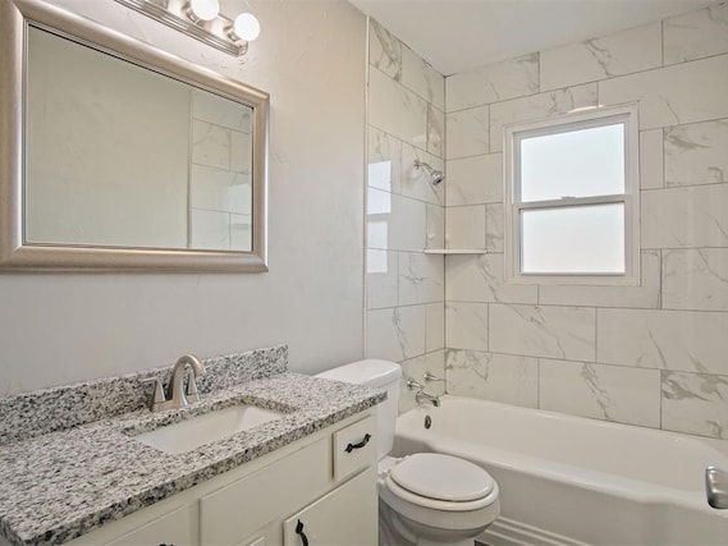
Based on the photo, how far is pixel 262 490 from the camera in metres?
1.04

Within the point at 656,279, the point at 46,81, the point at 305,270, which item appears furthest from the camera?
the point at 656,279

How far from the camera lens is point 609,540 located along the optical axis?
1.68m

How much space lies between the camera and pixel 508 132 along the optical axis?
8.96 feet

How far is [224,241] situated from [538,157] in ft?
6.76

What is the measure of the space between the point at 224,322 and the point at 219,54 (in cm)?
94

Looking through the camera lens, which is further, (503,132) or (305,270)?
(503,132)

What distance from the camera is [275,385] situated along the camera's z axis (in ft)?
5.07

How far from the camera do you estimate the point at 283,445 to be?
108cm

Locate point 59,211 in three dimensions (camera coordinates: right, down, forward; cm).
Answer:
(-79, -16, 116)

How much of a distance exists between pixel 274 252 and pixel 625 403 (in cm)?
205

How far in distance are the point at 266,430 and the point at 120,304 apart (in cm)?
58

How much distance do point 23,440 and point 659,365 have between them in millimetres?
2669

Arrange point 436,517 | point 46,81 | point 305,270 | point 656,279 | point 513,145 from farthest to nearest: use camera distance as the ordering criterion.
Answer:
point 513,145 → point 656,279 → point 305,270 → point 436,517 → point 46,81

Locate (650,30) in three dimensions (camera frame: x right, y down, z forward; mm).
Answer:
(1535, -1301, 2272)

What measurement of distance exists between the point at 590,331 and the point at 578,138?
115 centimetres

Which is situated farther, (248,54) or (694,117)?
(694,117)

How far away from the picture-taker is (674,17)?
220 cm

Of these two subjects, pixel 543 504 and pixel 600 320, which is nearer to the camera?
pixel 543 504

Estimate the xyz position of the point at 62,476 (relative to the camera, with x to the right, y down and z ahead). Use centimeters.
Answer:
(-59, 40, 88)

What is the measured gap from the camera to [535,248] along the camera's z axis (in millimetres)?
2712

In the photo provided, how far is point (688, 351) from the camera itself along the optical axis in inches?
86.1

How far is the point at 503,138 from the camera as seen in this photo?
275cm
